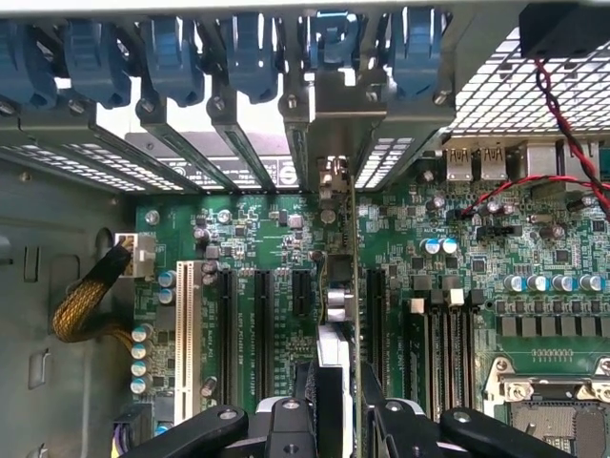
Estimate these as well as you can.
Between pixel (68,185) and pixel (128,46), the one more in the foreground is pixel (128,46).
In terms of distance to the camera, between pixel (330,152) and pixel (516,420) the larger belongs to pixel (516,420).
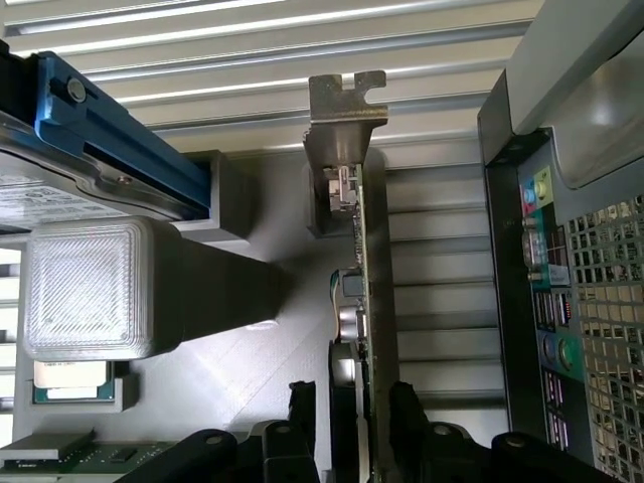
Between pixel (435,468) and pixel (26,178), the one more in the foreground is pixel (435,468).
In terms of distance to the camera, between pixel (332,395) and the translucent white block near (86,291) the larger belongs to pixel (332,395).
